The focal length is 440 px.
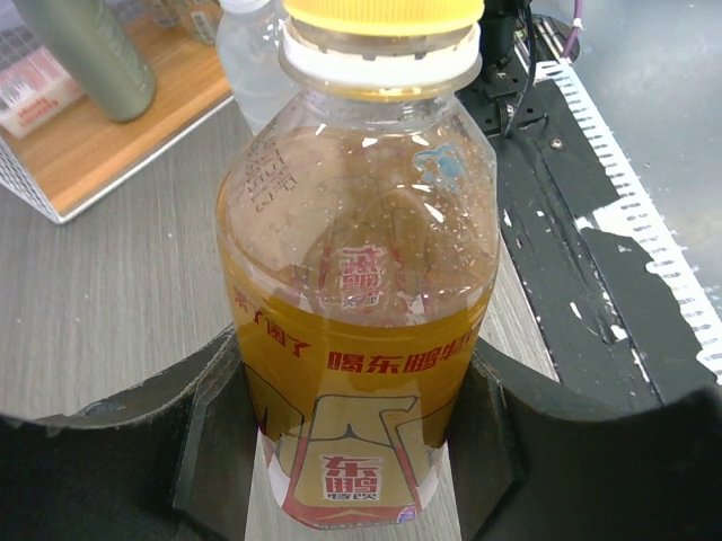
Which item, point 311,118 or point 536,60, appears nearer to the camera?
point 311,118

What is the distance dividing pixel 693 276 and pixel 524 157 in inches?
6.55

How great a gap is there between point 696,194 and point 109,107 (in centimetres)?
54.8

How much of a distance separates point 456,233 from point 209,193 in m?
0.392

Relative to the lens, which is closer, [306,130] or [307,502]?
[306,130]

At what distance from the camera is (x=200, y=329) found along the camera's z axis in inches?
14.62

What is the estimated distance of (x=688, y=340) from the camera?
0.322m

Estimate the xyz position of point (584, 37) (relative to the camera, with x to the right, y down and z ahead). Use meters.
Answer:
(0.230, -0.243, 0.451)

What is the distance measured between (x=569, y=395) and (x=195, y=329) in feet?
1.121

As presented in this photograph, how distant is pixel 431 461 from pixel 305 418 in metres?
0.043

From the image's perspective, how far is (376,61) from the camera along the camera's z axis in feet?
0.210

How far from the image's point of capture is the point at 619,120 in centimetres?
40.6

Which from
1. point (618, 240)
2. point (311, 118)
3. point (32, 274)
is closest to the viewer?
point (311, 118)

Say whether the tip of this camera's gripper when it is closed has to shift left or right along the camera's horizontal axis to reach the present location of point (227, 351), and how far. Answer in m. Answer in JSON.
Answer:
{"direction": "left", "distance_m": 0.030}

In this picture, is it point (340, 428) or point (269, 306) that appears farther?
point (340, 428)

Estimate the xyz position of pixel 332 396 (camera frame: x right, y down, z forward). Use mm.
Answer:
(-6, 26, 92)

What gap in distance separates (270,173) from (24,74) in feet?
1.808

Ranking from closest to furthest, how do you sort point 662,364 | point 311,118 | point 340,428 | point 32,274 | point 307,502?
point 311,118, point 340,428, point 307,502, point 662,364, point 32,274

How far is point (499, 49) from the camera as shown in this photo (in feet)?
1.330

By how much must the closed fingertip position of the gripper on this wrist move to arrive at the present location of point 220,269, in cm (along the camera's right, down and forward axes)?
(-12.2, -2.1, 24.3)

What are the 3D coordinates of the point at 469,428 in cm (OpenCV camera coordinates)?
(2.5, 3.6, 10.1)

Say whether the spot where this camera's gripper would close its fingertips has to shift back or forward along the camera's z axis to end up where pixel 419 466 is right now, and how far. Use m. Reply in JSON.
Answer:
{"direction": "back", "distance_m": 0.031}

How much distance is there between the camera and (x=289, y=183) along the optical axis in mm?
77

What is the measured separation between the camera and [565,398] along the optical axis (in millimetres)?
79

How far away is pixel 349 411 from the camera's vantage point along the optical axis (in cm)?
9.6

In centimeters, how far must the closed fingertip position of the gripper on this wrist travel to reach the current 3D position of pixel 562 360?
24.0

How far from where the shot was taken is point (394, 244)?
0.247 ft
